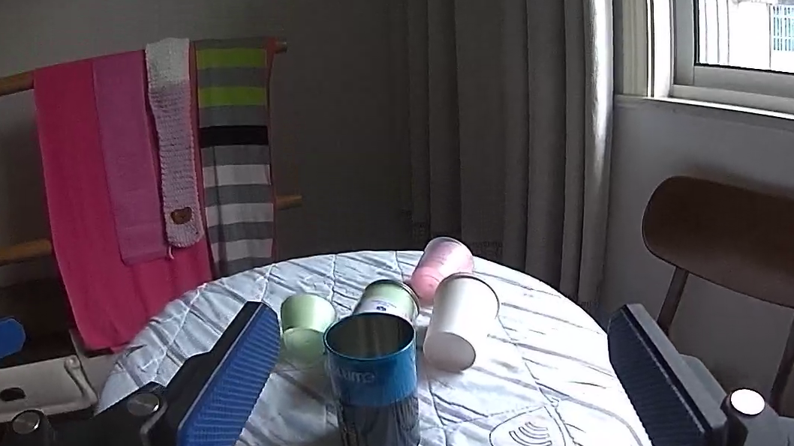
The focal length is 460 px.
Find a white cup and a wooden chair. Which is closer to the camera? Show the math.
White cup: pixel (459, 330), depth ≈ 41.6 cm
Wooden chair: pixel (750, 251), depth ≈ 67.5 cm
Compare the depths: 41.6 < 67.5
Closer: white cup
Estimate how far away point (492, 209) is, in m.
1.294
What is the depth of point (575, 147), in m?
0.967
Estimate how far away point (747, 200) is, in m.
0.694
